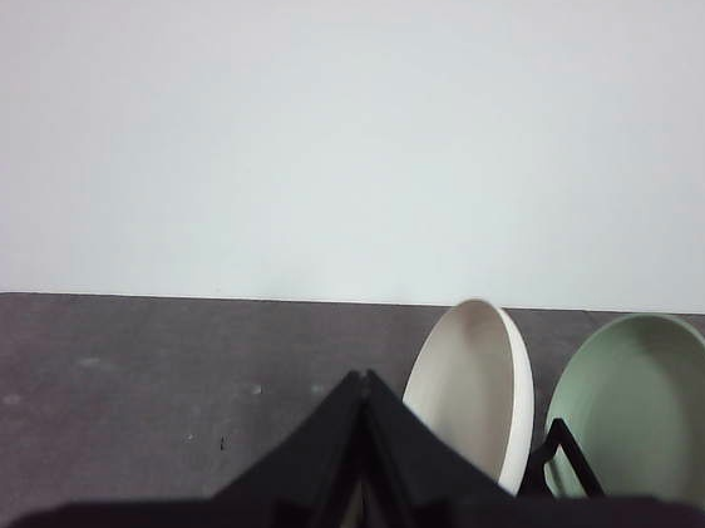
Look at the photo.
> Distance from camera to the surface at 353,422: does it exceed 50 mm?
Yes.
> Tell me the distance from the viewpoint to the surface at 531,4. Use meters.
Approximately 0.650 m.
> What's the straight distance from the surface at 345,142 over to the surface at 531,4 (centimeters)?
Approximately 26.1 cm.
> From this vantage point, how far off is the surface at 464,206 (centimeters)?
Approximately 75.8 cm.
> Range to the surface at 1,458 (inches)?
Approximately 19.8 in.
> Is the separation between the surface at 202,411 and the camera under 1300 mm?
Yes.
